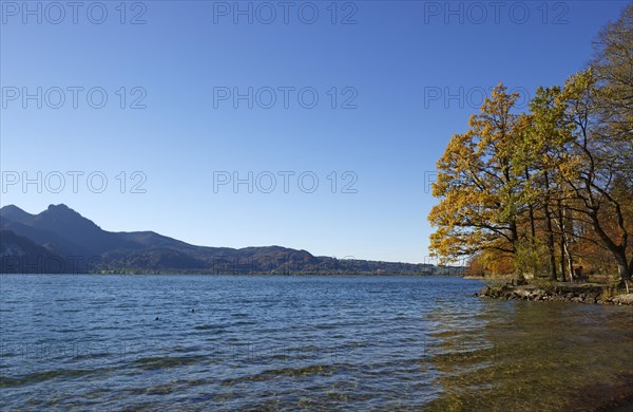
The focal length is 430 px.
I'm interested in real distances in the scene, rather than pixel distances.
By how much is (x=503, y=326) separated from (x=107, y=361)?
17.1m

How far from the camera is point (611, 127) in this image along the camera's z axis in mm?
26656

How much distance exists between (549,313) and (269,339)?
16.4 metres

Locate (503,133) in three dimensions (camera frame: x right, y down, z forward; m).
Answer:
(15.28, -5.90, 35.31)

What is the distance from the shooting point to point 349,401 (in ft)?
33.1

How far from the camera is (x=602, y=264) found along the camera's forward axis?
4653 cm

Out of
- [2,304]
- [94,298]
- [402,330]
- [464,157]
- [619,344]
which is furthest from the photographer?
[94,298]

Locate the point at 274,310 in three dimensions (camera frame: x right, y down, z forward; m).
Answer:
(-3.52, 8.78, 36.56)

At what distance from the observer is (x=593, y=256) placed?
1687 inches

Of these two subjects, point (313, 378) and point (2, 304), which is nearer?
point (313, 378)

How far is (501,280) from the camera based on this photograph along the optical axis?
4097 cm

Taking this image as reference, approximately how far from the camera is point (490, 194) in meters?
34.2

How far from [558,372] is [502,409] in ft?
12.7

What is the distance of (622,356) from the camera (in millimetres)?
13383

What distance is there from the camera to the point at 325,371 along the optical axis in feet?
42.6

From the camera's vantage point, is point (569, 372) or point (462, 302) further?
point (462, 302)

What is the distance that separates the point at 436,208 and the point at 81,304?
36657 mm

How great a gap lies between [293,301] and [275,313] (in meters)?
14.9

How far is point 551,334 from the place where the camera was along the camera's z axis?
17750 mm

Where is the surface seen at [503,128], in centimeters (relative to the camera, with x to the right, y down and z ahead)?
(1537, -636, 3553)

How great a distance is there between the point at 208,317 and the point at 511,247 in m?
25.8

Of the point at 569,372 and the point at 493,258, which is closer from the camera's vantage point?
the point at 569,372

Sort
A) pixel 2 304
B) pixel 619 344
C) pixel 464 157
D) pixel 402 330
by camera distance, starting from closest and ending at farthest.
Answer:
pixel 619 344, pixel 402 330, pixel 464 157, pixel 2 304
